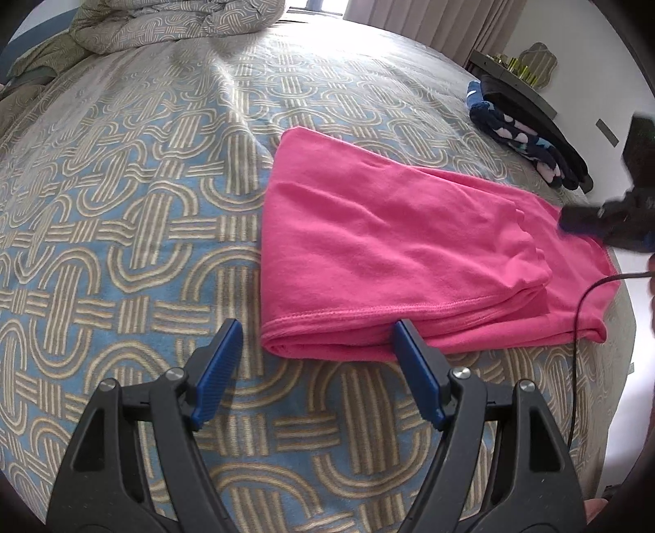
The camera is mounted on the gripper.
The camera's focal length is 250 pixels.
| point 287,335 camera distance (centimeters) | 10.9 |
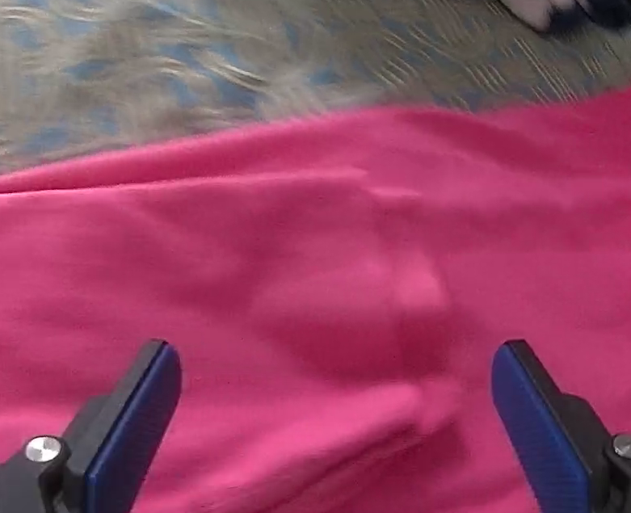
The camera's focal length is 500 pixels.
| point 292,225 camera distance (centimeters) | 17.2 |
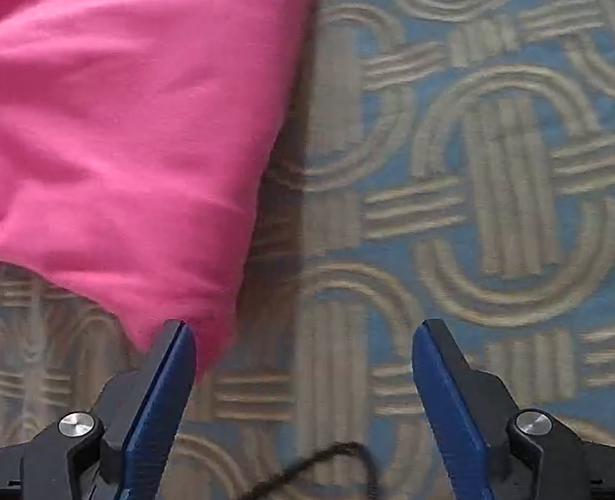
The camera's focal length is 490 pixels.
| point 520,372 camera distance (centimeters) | 13.5 |
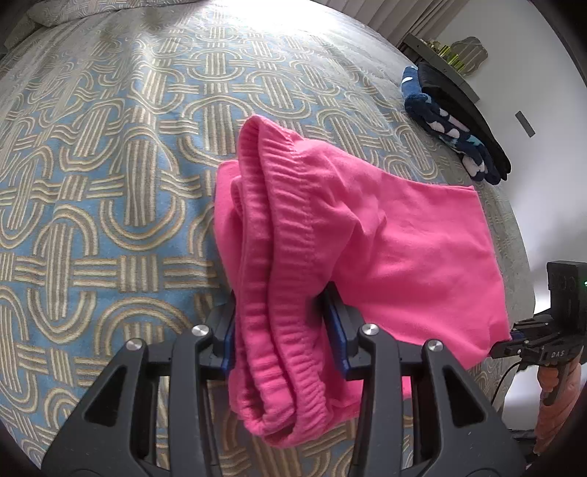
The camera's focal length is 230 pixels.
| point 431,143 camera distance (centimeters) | 31.2 |
